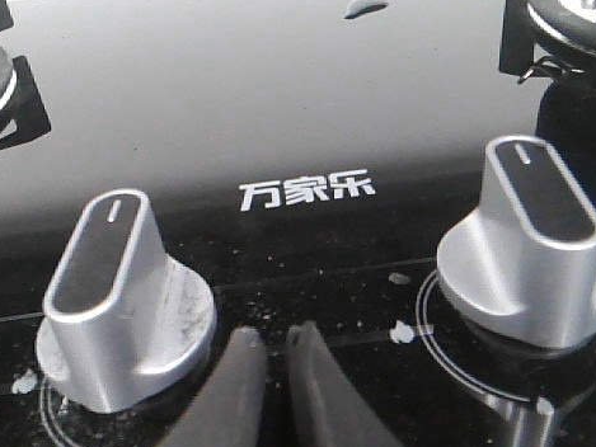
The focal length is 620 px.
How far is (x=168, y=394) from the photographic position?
15.8cm

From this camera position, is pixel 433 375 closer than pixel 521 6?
Yes

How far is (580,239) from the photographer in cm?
13.0

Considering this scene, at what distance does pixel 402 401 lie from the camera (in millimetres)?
155

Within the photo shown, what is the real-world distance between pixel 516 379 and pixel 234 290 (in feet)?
0.27

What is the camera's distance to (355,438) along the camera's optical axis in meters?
0.08

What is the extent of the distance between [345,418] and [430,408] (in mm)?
76

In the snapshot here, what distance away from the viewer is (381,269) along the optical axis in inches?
7.53

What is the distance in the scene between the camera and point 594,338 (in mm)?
164

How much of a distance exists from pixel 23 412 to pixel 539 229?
133 mm

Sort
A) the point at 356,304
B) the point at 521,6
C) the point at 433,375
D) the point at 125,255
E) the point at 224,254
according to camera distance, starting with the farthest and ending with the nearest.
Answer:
1. the point at 521,6
2. the point at 224,254
3. the point at 356,304
4. the point at 433,375
5. the point at 125,255

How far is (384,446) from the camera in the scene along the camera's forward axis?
0.08m

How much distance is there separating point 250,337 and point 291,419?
16 millimetres

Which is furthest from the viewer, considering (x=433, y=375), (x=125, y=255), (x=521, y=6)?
(x=521, y=6)

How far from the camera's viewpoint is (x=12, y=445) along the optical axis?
0.15 m

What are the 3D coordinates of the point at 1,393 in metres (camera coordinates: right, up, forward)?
(-0.079, -0.045, 0.168)

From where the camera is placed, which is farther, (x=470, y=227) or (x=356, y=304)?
(x=356, y=304)

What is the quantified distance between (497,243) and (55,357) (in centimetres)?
10.6

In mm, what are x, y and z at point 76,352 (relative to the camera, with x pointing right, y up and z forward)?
(-46, -27, 130)

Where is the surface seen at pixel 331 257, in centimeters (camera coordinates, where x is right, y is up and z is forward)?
(1.0, -1.1, 19.8)

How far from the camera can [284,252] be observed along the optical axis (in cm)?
20.2

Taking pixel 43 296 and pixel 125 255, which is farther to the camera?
pixel 43 296
